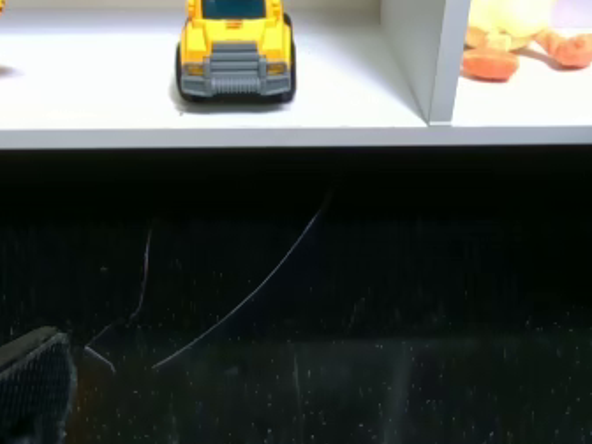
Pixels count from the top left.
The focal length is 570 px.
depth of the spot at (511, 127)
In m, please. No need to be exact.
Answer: 0.29
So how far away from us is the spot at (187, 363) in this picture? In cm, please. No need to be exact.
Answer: 29
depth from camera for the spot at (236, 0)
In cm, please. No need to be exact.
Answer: 28
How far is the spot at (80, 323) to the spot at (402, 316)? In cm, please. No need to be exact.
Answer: 18
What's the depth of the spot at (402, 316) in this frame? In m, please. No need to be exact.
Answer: 0.32
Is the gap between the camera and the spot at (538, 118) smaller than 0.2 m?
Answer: No
